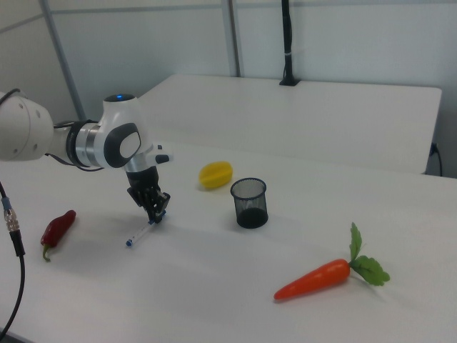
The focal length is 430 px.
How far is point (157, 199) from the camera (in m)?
1.126
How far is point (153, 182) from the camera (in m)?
1.071
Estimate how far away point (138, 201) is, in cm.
114.4
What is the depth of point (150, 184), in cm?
106.7
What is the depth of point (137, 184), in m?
1.059
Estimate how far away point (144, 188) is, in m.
1.065
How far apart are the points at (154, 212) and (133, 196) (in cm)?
7.5
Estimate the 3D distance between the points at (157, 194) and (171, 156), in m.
0.112
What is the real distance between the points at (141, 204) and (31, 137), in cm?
48.1
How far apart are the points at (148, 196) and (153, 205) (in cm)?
3.4
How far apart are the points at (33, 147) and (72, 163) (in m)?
0.262
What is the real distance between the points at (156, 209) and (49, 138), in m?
0.432
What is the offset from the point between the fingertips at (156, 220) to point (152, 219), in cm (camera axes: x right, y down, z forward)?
-0.9, -0.2, -0.2
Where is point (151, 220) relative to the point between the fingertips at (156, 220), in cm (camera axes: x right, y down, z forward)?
-1.1, 0.0, -0.4
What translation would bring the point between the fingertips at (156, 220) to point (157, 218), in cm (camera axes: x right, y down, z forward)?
0.8, -0.8, -2.3
